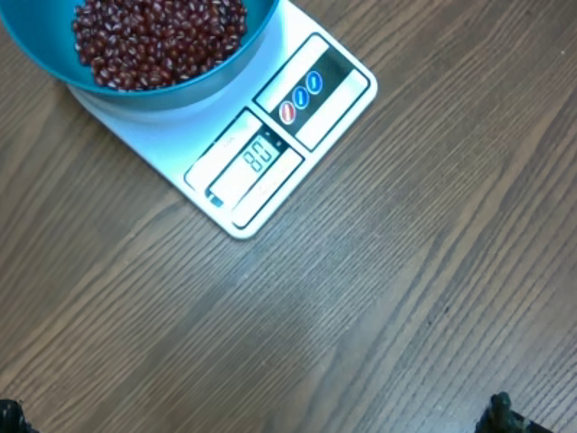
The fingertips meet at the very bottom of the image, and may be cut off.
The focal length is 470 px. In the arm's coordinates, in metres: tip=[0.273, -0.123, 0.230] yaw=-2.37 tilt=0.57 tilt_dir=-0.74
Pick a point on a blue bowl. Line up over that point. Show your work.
Blue bowl: pixel (48, 41)
Going straight down, the gripper lands at: (269, 349)
Offset right in the picture ≈ -0.135 m
Offset up in the picture ≈ 0.187 m
Picture right, in the arm's axes = (cos(yaw), sin(yaw)) = (cos(-2.37), sin(-2.37)) = (-0.717, -0.697)
Picture up, in the arm's axes = (-sin(yaw), cos(yaw)) = (0.697, -0.717)
Move = offset right × picture right + offset up × picture up = -0.135 × (-0.717, -0.697) + 0.187 × (0.697, -0.717) = (0.227, -0.040) m
Target = tip + move = (0.273, -0.123) + (0.227, -0.040) = (0.500, -0.163) m
Distance to move = √(0.227² + (-0.040)²) = 0.230 m
Lined up before the move (within 0.02 m)? 0.230 ≥ 0.02, so no
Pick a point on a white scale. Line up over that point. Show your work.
White scale: pixel (234, 146)
Going straight down, the gripper lands at: (269, 349)
Offset right in the picture ≈ -0.025 m
Offset up in the picture ≈ 0.138 m
Picture right, in the arm's axes = (cos(yaw), sin(yaw)) = (cos(-2.37), sin(-2.37)) = (-0.717, -0.697)
Picture up, in the arm's axes = (-sin(yaw), cos(yaw)) = (0.697, -0.717)
Move = offset right × picture right + offset up × picture up = -0.025 × (-0.717, -0.697) + 0.138 × (0.697, -0.717) = (0.114, -0.082) m
Target = tip + move = (0.273, -0.123) + (0.114, -0.082) = (0.387, -0.205) m
Distance to move = √(0.114² + (-0.082)²) = 0.140 m
Lined up before the move (within 0.02 m)? 0.140 ≥ 0.02, so no
